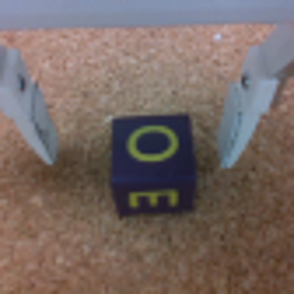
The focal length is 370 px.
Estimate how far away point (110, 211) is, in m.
0.175
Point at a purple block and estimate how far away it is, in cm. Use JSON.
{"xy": [155, 166], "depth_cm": 14.6}
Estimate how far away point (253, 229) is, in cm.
16.8
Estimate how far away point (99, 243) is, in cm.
16.6
